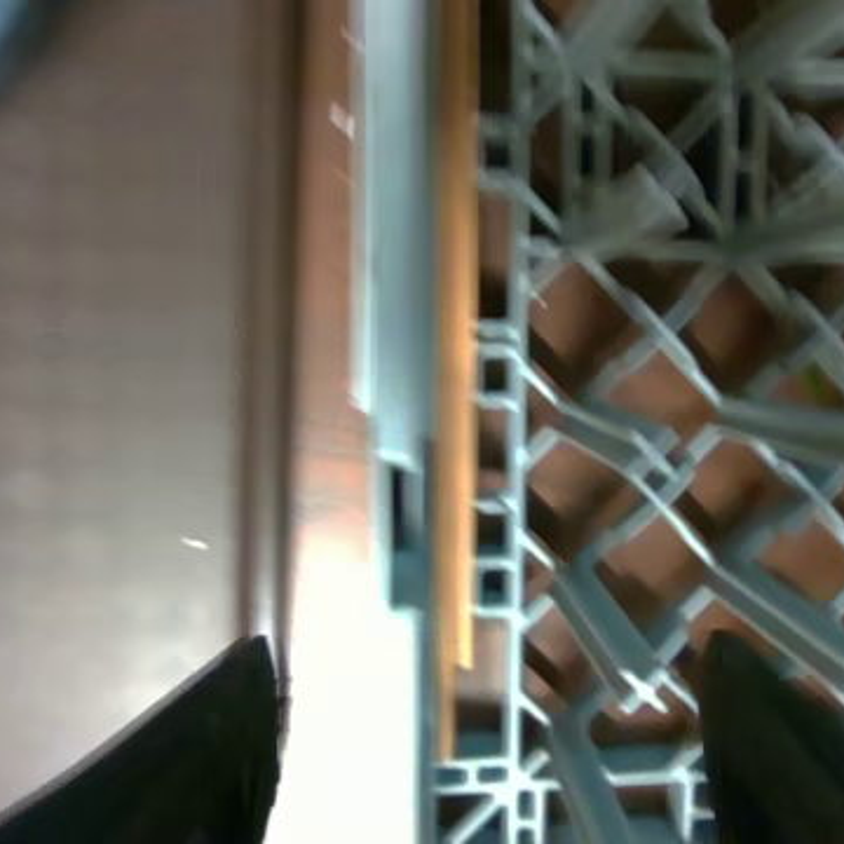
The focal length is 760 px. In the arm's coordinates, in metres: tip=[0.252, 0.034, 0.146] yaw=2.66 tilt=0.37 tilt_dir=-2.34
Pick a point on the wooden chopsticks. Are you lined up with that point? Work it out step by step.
Wooden chopsticks: at (458, 352)
Spot straight below the gripper: (437, 564)
Gap right in the image: about 0.009 m
Gap up in the image: about 0.044 m
Image right, in the arm's axes = (cos(yaw), sin(yaw)) = (cos(2.66), sin(2.66)) = (-0.886, 0.463)
Image up, in the arm's axes = (-sin(yaw), cos(yaw)) = (-0.463, -0.886)
Move = gap right * image right + gap up * image up = 0.009 * (-0.886, 0.463) + 0.044 * (-0.463, -0.886) = (-0.028, -0.035) m
Target = tip + move = (0.252, 0.034) + (-0.028, -0.035) = (0.224, -0.001) m
Distance to move = sqrt((-0.028)^2 + (-0.035)^2) = 0.045 m
Lined up (within 0.02 m)? 0.045 >= 0.02, so no
